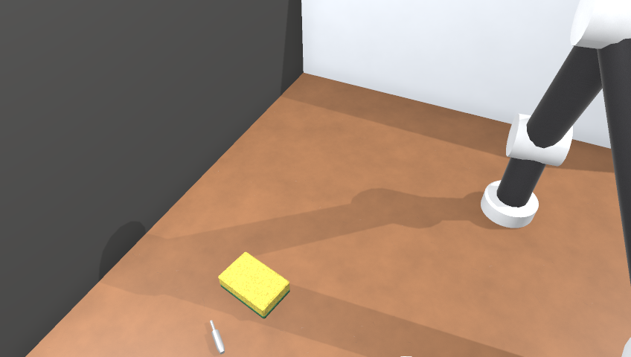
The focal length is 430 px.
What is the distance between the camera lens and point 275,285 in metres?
0.610

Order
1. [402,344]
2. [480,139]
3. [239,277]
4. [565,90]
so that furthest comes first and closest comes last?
[480,139] → [239,277] → [402,344] → [565,90]

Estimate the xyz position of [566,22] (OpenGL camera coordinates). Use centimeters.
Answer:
(44.4, 27.6, -75.9)

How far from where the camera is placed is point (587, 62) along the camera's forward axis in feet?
1.482

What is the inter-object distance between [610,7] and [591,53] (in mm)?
60

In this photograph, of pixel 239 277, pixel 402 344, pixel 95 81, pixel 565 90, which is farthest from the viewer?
pixel 239 277

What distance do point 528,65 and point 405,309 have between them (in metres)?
0.544

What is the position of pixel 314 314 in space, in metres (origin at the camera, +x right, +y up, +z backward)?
(-0.002, -0.192, -0.607)

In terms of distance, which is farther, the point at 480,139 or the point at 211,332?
the point at 480,139

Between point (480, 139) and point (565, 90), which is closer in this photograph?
point (565, 90)

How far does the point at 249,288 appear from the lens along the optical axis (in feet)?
1.994

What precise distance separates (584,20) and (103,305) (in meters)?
0.689

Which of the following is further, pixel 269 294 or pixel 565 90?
pixel 269 294

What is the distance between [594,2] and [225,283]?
54.7 cm

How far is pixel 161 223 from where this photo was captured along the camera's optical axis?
2.391 ft

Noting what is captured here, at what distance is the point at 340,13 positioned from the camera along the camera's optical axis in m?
0.940

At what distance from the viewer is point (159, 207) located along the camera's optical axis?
72.5cm

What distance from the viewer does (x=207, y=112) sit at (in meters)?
0.769

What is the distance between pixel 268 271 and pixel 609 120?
0.458m

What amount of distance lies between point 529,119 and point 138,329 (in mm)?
620

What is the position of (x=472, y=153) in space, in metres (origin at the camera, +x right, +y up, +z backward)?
(0.314, 0.050, -0.856)

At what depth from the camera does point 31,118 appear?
47.4 cm

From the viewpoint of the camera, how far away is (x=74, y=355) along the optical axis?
0.566 meters
